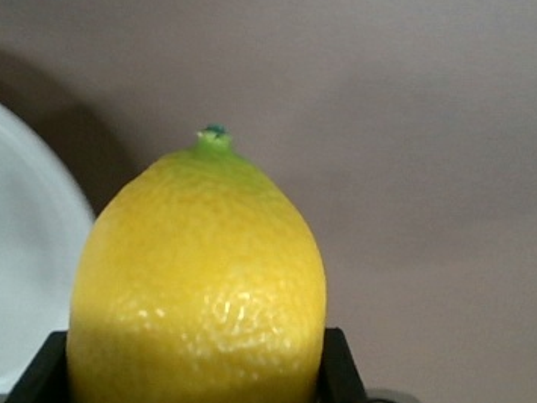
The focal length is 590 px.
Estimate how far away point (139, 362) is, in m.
0.122
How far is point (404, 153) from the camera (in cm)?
24.4
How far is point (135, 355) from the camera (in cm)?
12.2
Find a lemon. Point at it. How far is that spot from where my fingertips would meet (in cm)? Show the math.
Where the fingertips would meet: pixel (196, 350), depth ≈ 16.4 cm
Lemon: pixel (198, 300), depth ≈ 12.2 cm
Forward = object depth - fingertip depth = 12.2 - 16.4 = -4.2 cm
Right of the fingertips ≈ 0.3 cm
Down from the fingertips ≈ -2.6 cm
Distance = √(forward² + right² + down²) = √((-4.2)² + 0.3² + (-2.6)²) = 4.9 cm
